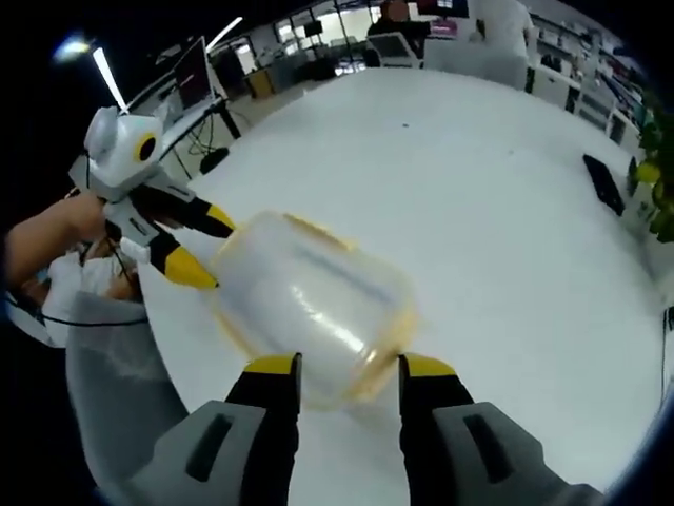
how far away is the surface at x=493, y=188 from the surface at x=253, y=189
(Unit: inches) 15 in
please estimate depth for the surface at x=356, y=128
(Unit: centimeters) 40 cm
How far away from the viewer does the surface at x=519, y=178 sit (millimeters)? 244 mm
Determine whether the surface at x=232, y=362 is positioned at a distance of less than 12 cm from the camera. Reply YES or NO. NO
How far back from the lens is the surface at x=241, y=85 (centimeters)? 356 cm
